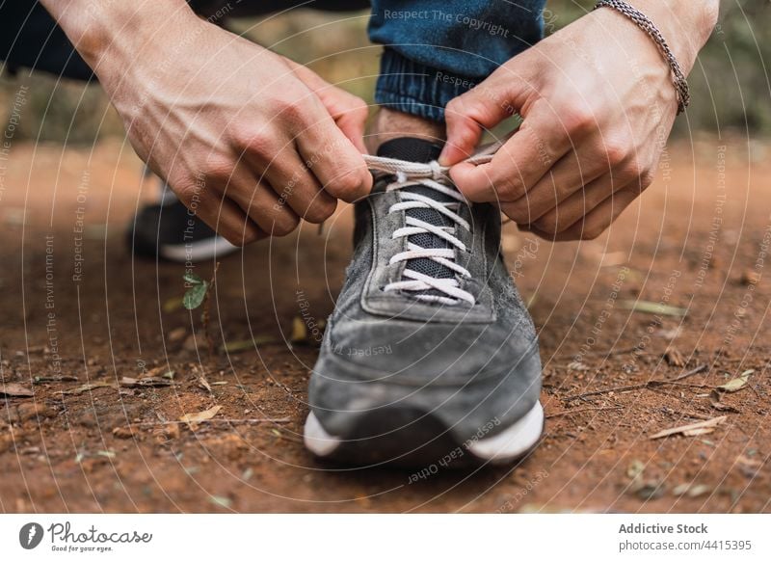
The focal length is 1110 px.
- the gray suede sneaker seen at (426, 334) grip opening (mm): 103
- point-to-point distance the shoe tongue seen at (422, 214)–the white rubber sole seen at (479, 448) (mm): 154
